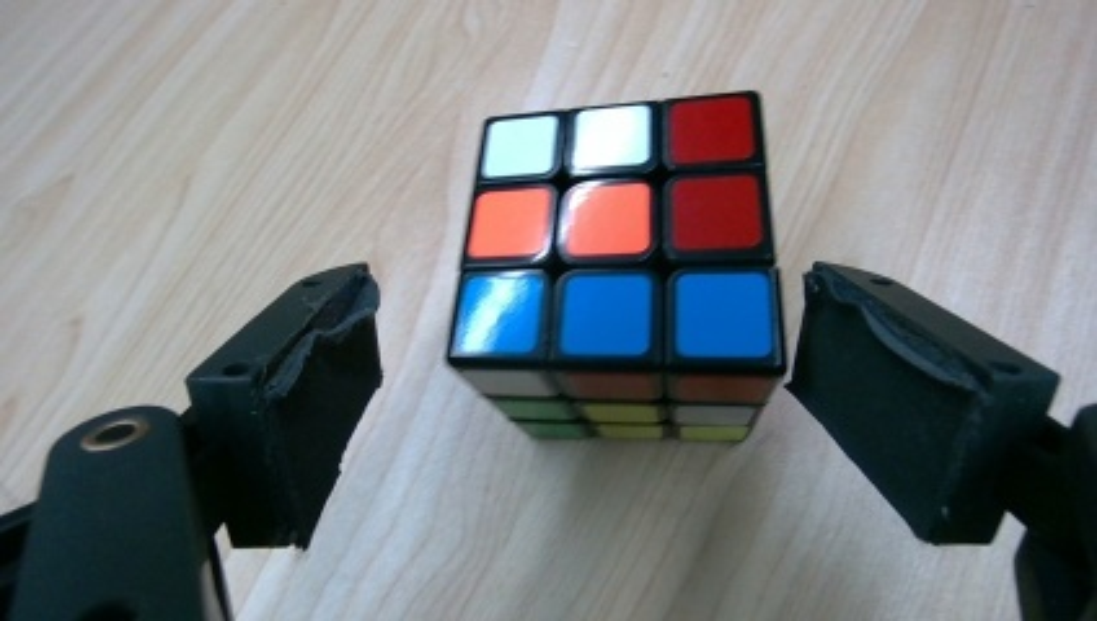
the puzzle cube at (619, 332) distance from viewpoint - 3.6 inches
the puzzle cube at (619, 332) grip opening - 2.1 inches
